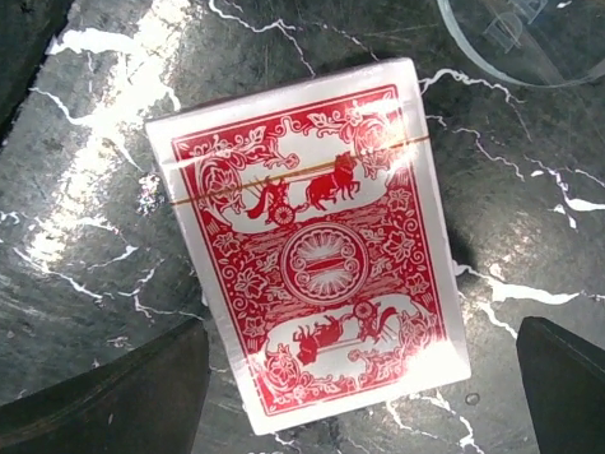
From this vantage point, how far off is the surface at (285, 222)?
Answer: about 14.1cm
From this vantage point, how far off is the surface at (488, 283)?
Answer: about 16.5cm
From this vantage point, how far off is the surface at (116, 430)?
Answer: about 9.7cm
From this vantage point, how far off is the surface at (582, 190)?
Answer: about 15.8cm
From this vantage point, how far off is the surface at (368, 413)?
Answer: about 17.7cm
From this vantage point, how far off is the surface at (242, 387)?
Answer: about 15.3cm
